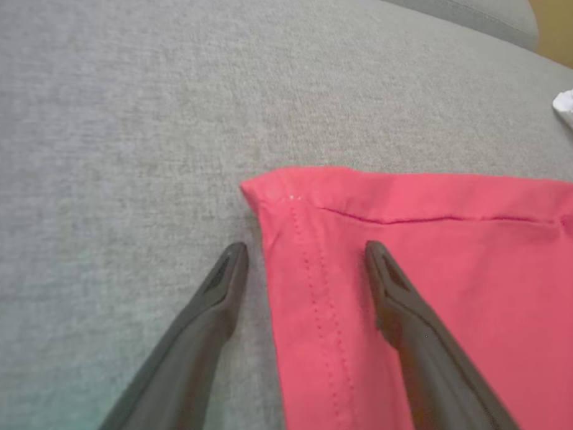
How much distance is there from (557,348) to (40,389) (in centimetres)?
18.1

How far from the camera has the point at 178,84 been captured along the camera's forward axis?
126 mm

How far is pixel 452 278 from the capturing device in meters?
0.118

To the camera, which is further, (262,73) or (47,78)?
(262,73)

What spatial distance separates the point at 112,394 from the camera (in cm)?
7.8

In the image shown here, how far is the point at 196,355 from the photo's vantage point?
67 millimetres

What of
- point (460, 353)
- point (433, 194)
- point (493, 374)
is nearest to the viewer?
point (460, 353)

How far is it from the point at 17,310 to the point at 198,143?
0.243 ft

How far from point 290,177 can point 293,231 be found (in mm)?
21

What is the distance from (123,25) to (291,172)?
9.8 centimetres

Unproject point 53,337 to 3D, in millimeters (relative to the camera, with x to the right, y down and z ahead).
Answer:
(-62, 32, 80)

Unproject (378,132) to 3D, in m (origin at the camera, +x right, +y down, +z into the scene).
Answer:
(0.045, -0.040, 0.147)

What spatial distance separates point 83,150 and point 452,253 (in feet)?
0.473

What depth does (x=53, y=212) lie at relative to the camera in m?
0.093

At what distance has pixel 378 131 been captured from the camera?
0.147m

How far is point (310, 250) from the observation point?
0.328 ft

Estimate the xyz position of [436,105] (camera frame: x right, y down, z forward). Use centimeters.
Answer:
(8.7, -6.4, 17.2)

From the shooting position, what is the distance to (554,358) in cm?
11.3

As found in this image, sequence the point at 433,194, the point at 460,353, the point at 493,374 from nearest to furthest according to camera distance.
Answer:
1. the point at 460,353
2. the point at 493,374
3. the point at 433,194

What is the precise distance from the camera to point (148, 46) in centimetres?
13.0

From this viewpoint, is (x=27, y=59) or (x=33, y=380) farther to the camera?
(x=27, y=59)

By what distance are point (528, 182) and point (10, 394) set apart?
0.749 feet
